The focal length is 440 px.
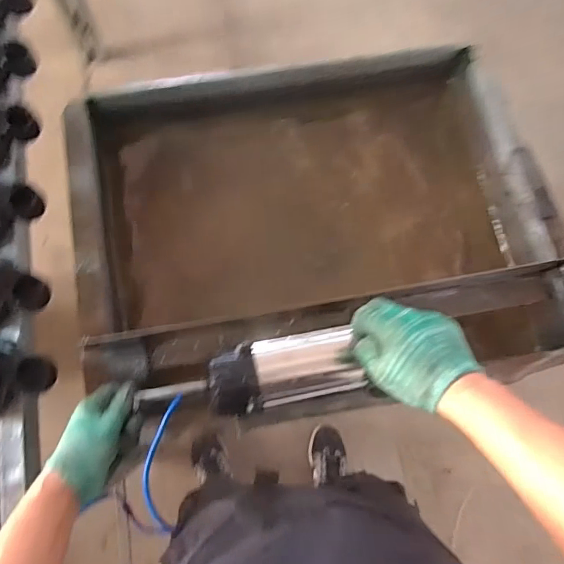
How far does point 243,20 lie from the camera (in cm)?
186.9

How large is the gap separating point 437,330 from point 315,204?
469 mm

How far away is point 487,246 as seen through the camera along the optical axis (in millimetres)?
922

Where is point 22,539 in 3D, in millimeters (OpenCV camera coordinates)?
(-244, 243, 375)

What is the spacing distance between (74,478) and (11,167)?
513 mm

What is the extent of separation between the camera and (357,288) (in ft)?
2.950

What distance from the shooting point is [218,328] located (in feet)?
2.111

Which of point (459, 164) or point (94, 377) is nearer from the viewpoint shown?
point (94, 377)

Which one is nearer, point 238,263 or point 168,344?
point 168,344

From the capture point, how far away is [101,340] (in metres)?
0.600

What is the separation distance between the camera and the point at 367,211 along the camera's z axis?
910 millimetres

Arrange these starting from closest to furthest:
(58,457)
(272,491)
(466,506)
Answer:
(58,457), (272,491), (466,506)

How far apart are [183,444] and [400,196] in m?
0.930

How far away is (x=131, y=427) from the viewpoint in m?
0.504

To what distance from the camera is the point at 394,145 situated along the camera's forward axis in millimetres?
896

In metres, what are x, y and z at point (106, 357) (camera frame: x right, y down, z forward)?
(-0.251, 0.109, 0.594)

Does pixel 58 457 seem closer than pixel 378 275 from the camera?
Yes

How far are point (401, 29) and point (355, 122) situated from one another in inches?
60.47

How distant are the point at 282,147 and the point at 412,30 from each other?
1594mm

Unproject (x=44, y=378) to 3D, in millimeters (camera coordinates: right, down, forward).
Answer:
(-326, 134, 561)

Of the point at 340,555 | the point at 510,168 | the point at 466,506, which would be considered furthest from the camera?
the point at 466,506

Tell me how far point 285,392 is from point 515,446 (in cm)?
24.3

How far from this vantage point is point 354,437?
1.528m
